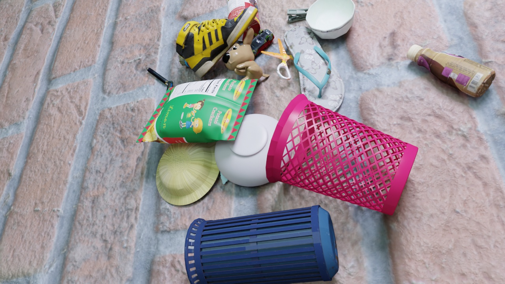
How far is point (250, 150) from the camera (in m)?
0.760
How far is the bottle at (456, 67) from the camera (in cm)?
73.0
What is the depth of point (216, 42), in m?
0.879
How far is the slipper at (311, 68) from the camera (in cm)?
83.9
